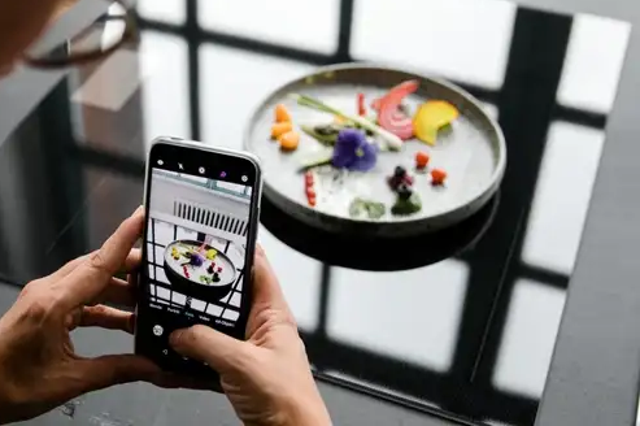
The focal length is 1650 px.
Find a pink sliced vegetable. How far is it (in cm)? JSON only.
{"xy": [393, 111], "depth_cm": 136.5}
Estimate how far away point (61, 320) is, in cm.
115.1
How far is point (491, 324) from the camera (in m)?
1.22
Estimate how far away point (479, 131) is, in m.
1.35
